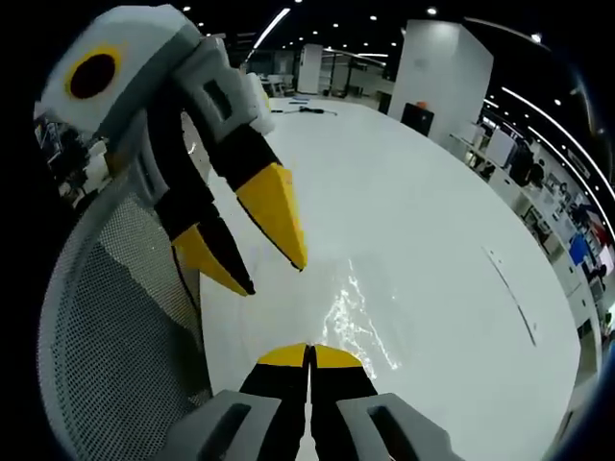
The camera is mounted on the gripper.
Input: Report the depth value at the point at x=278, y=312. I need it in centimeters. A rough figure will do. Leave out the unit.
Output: 23
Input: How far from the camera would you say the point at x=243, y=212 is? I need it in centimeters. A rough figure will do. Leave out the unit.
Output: 34
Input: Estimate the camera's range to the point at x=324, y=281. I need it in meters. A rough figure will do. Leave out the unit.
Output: 0.27
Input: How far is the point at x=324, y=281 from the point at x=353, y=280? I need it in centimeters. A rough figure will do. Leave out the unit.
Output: 4
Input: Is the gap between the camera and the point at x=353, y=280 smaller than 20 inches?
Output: Yes
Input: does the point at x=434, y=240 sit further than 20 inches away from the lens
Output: No
